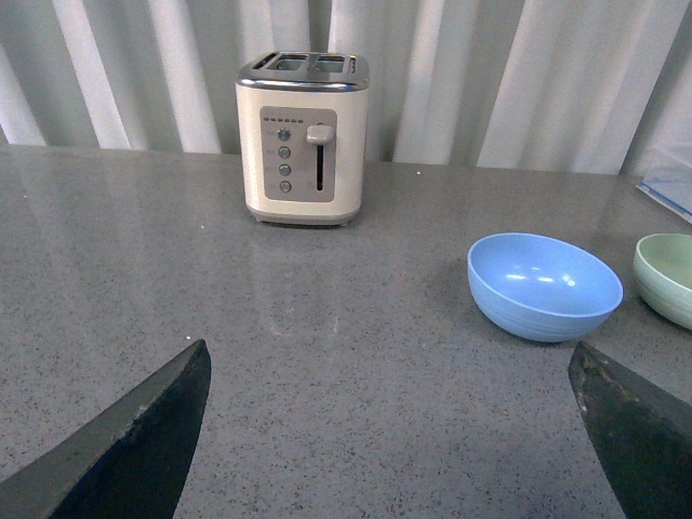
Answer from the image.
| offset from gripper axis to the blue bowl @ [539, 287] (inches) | 7 right / 7 down |
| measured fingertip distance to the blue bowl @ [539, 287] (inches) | 15 |
